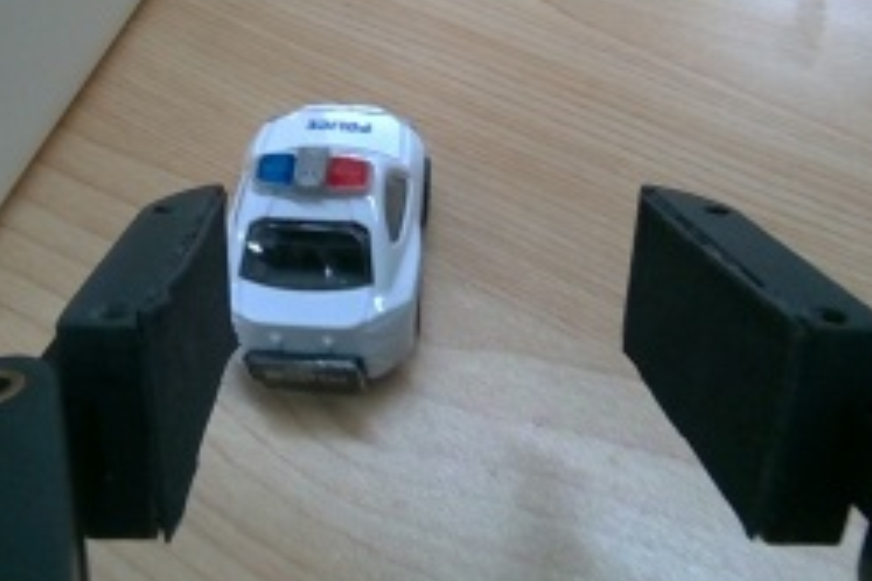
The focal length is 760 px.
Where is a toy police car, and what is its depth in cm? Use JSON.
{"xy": [330, 239], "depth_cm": 13.8}
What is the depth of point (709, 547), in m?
0.134
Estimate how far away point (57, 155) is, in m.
0.194
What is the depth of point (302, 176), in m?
0.138
